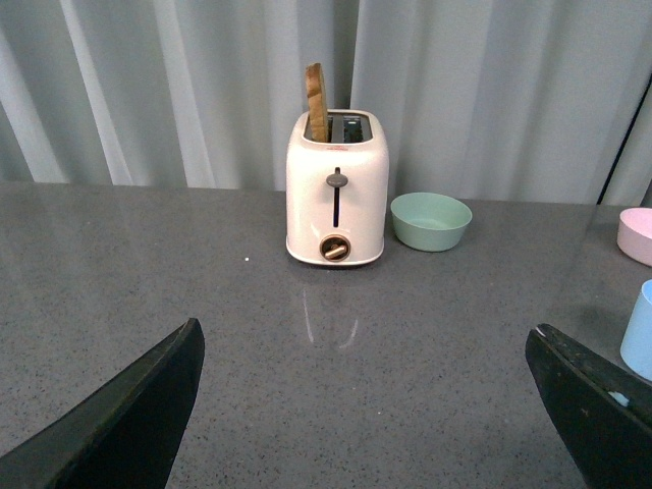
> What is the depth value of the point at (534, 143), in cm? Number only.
71.0
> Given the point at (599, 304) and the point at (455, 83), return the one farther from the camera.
point at (455, 83)
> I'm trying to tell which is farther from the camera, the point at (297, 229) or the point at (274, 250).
point at (274, 250)
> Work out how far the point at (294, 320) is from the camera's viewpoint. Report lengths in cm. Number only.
46.8
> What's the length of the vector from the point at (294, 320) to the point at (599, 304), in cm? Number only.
37.7
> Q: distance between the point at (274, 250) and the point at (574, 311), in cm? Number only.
39.9
